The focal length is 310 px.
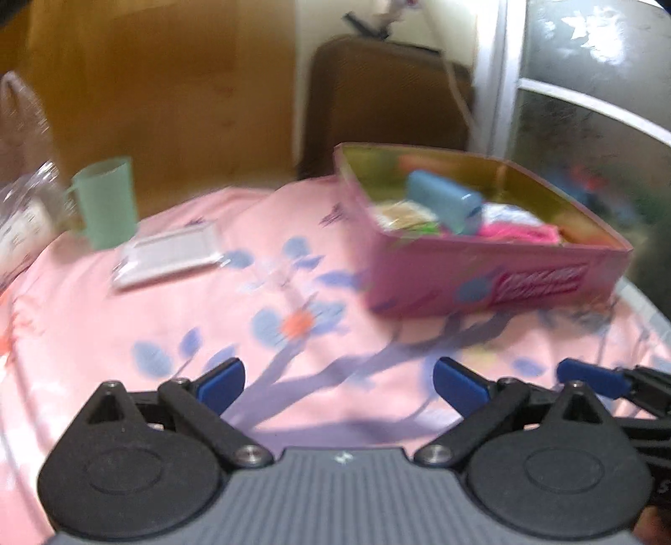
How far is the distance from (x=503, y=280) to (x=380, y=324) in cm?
10.2

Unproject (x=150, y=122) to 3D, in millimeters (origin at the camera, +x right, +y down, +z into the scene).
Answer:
(-270, -230, 331)

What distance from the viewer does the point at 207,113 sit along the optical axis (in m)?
0.365

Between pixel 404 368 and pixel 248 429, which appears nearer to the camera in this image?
pixel 248 429

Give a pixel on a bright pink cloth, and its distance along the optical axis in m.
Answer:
(520, 233), 0.306 m

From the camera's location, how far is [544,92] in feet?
1.441

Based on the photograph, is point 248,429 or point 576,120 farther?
point 576,120

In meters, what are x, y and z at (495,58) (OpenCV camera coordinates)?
(0.327, -0.490, 0.472)

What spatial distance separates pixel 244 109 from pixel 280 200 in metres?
0.159

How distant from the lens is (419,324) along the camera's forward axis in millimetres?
226

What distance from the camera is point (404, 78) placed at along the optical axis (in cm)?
44.9

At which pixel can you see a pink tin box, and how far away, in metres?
(495, 273), 0.214 metres

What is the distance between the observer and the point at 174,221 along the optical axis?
34.3 cm

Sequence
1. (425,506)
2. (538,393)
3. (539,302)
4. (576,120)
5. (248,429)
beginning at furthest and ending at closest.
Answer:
1. (576,120)
2. (539,302)
3. (248,429)
4. (538,393)
5. (425,506)

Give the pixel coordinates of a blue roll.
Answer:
[445,201]

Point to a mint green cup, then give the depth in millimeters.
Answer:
(107, 201), 282 millimeters

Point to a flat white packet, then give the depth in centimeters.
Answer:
[168,256], 26.6 centimeters

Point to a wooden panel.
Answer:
(159, 88)

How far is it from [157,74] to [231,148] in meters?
0.170

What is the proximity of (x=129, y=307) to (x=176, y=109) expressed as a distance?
29.5 centimetres

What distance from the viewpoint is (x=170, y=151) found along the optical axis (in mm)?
373

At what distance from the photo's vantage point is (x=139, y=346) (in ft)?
0.624

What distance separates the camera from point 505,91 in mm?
512
